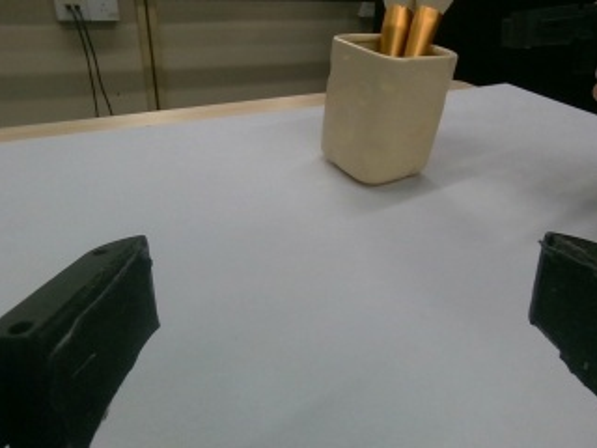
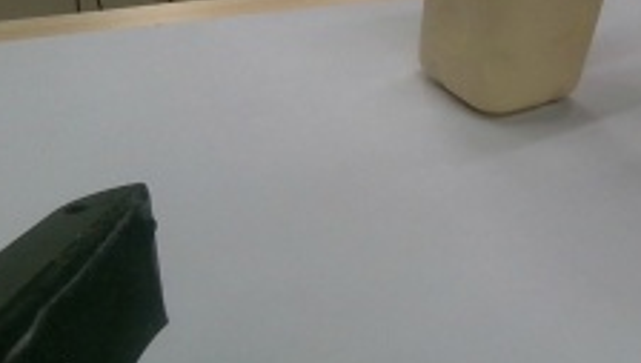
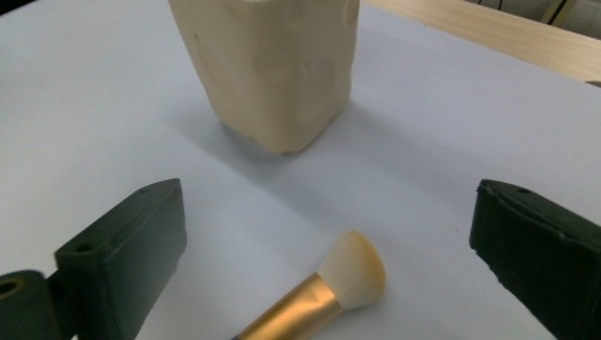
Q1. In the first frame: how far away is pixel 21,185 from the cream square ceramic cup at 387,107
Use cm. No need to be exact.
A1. roughly 29 cm

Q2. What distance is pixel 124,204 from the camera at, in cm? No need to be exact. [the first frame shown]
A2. 30 cm, roughly.

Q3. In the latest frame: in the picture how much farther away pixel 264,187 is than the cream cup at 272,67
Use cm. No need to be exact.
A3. By about 5 cm.

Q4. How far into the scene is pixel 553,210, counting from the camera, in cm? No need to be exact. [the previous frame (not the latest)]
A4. Maybe 28 cm.

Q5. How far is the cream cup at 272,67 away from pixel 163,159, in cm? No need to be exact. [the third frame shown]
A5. It comes to 11 cm.

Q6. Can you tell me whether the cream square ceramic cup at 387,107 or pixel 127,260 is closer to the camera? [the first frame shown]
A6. Pixel 127,260, by the look of it.

